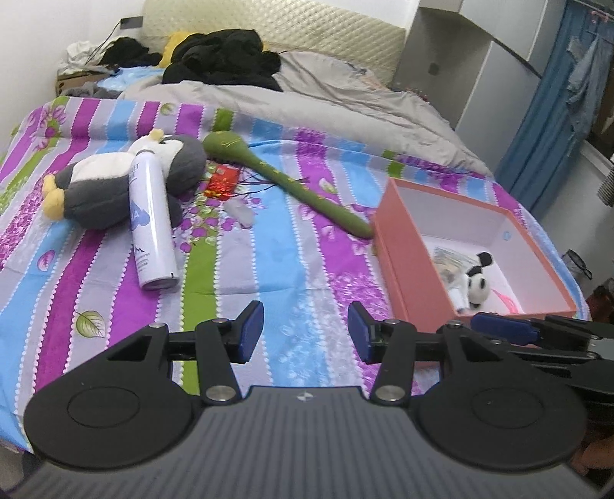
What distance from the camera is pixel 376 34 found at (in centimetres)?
159.6

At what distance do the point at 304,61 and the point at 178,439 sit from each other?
1262 millimetres

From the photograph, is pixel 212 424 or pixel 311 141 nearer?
pixel 212 424

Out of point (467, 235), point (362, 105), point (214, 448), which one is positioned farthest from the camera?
point (362, 105)

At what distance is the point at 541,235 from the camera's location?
2.226ft

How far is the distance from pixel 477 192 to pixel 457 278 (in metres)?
0.60

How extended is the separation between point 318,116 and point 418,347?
0.76m

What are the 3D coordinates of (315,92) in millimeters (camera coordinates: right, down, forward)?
(34, -572, 1001)

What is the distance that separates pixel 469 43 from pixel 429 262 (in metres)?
2.14

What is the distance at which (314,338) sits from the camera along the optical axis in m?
0.36

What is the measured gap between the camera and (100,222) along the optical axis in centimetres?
35.9

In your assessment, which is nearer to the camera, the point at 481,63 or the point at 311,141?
the point at 311,141

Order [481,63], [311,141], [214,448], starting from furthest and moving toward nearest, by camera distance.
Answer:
[481,63] > [311,141] > [214,448]

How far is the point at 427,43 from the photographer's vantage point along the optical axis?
1686mm

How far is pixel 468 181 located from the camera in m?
0.83

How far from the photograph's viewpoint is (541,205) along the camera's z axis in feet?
5.79

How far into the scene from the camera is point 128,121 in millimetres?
590

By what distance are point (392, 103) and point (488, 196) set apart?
1.984ft

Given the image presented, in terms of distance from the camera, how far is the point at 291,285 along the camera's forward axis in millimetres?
407

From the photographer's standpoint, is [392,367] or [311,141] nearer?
[392,367]

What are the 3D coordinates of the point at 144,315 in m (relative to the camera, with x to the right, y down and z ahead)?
(-0.205, 0.093, 0.315)

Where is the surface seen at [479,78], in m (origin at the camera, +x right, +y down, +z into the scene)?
(1.206, -1.141, 1.498)

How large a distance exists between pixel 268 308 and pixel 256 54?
1020 millimetres
